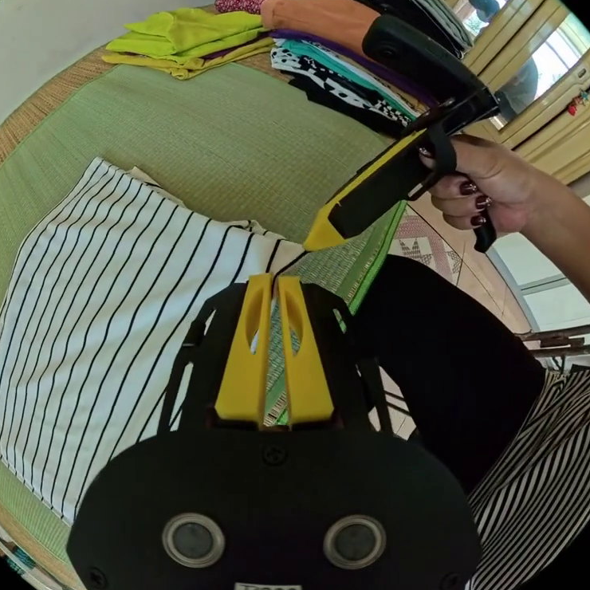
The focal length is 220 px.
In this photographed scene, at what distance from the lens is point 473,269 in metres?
1.126

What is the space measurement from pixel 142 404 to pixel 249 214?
227 mm

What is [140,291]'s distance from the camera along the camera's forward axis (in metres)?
0.185

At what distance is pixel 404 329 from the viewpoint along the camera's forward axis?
0.757ft

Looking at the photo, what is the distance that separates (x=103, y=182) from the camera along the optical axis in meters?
0.193

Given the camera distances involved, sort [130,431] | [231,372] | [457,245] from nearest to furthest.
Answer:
[231,372] → [130,431] → [457,245]

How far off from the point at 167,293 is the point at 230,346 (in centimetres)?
14.8

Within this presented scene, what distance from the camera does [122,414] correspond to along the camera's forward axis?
0.154 metres

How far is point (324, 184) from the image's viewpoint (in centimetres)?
27.4

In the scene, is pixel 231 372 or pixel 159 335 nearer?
pixel 231 372

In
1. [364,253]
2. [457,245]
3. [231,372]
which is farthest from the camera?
[457,245]

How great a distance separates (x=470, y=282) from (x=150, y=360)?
149.1cm

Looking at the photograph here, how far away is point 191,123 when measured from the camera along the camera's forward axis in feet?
0.813

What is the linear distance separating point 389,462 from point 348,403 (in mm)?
23

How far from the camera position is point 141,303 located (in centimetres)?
18.3

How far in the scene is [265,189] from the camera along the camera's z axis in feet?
0.826

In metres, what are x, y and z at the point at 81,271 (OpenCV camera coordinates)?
(-0.227, -0.023, 0.170)

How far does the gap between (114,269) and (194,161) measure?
16.6 cm

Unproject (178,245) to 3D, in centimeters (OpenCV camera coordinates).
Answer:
(-11.5, -4.9, 20.1)

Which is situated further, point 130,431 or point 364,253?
point 364,253

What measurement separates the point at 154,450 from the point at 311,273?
218 mm

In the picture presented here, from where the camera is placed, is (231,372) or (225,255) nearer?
(231,372)

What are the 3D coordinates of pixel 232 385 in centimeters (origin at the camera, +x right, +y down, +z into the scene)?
(-2.0, 3.0, 6.8)
